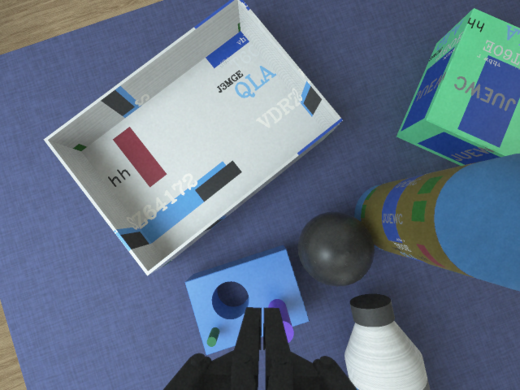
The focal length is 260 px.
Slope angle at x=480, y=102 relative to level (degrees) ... 0
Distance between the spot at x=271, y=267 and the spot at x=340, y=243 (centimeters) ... 5.8
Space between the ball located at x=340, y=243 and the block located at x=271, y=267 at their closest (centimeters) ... 0.8
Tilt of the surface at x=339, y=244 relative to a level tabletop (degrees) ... 17
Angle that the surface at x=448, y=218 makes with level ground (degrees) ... 90
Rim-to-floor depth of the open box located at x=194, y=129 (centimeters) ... 3.7
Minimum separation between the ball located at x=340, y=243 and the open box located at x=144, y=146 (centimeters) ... 4.5
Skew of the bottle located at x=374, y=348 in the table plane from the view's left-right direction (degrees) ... 79
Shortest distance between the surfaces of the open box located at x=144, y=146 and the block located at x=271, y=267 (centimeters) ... 2.1
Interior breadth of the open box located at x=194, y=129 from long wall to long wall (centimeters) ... 12.4
